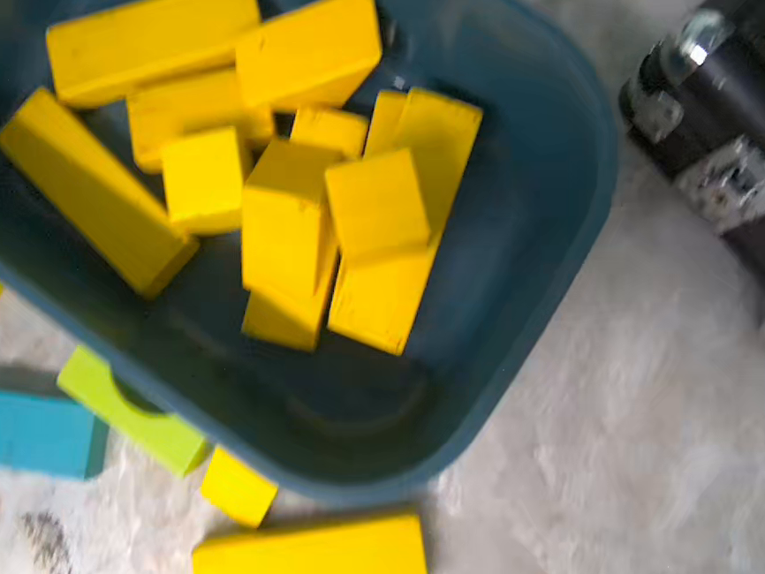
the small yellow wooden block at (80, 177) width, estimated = 31mm.
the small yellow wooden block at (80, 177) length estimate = 93mm.
